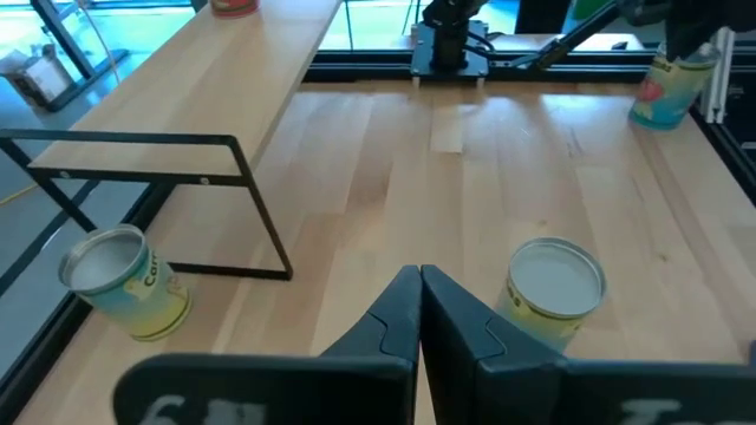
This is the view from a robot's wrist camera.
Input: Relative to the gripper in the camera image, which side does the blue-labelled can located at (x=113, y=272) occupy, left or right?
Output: left
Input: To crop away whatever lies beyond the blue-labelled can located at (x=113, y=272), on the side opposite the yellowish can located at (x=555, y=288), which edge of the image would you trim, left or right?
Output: left
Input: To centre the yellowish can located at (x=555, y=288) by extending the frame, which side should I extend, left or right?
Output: right
